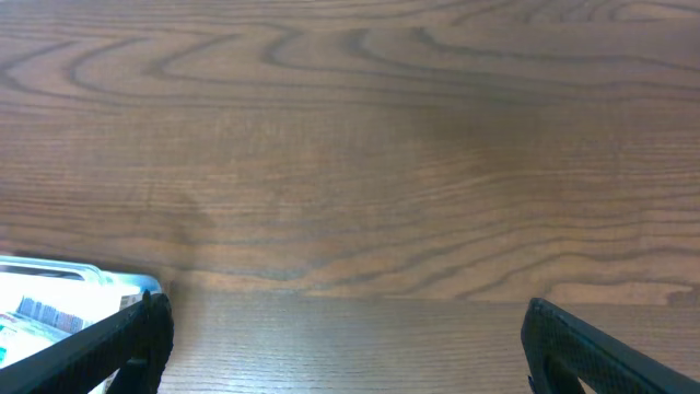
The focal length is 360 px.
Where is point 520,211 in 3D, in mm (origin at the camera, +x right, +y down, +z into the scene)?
(164, 15, 335)

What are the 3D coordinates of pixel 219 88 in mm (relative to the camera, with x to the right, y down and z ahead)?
(-142, -119, 393)

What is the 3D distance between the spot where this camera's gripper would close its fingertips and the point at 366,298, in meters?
0.243

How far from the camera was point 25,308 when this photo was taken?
32.0 cm

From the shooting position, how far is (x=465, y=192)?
1.127 feet

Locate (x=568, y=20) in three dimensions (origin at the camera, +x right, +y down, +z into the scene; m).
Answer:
(0.236, -0.187, 0.375)

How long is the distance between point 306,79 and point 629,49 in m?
0.336

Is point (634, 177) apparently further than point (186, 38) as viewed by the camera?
No

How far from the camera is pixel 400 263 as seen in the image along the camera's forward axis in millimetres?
334

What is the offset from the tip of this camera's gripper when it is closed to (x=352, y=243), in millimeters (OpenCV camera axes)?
(6, 11, 247)

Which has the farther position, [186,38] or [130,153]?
[186,38]

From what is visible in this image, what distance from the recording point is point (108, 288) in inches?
12.16

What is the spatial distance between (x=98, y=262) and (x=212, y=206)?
0.130m

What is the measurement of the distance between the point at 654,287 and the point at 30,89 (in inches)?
26.96

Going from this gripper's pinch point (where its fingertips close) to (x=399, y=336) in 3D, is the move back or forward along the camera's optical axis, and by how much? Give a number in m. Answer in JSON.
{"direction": "forward", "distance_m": 0.224}

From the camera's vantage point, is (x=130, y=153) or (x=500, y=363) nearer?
(x=500, y=363)

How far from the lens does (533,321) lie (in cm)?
9.2

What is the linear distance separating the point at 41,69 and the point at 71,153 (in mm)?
123

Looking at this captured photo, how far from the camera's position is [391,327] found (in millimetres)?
322

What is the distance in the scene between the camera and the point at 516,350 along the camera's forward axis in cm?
30.8

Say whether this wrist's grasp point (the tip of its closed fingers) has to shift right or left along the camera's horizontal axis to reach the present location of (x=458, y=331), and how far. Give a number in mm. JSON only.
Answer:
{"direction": "right", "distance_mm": 100}

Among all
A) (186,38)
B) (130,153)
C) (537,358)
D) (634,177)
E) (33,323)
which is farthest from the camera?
(186,38)

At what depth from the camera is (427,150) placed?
14.03 inches

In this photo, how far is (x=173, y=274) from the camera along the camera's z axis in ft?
1.149

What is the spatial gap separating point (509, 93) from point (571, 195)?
11.8 cm

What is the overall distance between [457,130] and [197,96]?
0.931 ft

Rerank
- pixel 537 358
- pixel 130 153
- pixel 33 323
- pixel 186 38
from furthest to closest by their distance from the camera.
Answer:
pixel 186 38 > pixel 130 153 > pixel 33 323 > pixel 537 358
